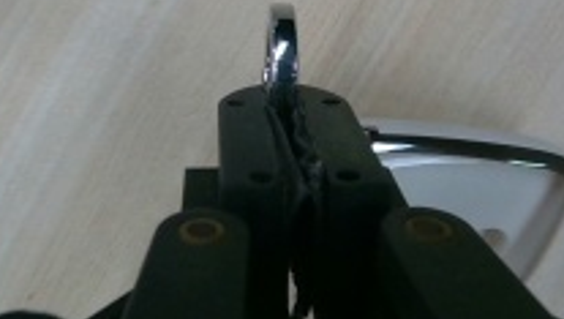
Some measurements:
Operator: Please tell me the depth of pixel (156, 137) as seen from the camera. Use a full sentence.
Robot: From the viewpoint of this photo, pixel (156, 137) is 0.157 meters away.
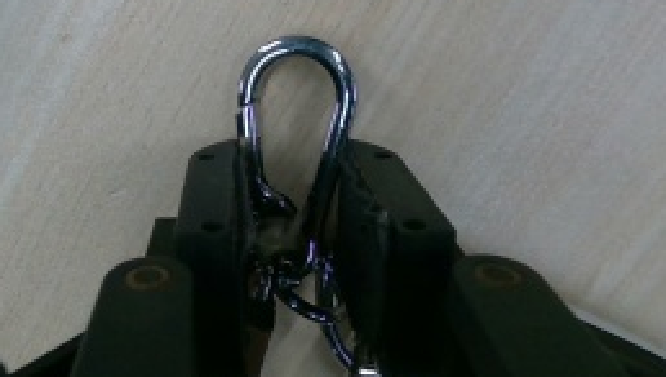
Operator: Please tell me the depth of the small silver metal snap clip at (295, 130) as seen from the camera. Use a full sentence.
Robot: From the viewpoint of this photo, the small silver metal snap clip at (295, 130) is 0.110 meters away.
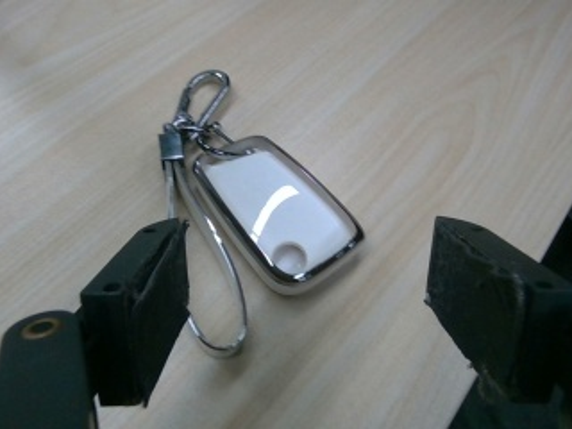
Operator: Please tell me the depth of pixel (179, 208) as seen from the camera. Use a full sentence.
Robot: From the viewpoint of this photo, pixel (179, 208) is 0.161 meters away.
